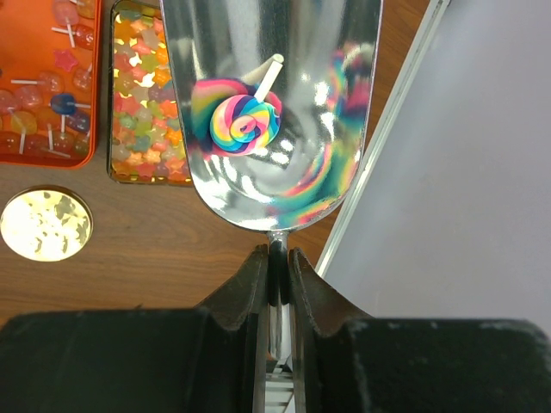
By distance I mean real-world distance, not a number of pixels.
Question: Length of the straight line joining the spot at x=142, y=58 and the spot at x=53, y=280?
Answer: about 27.2 cm

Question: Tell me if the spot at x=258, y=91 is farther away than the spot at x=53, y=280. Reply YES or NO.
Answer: NO

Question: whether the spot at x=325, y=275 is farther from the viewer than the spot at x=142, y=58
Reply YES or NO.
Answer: YES

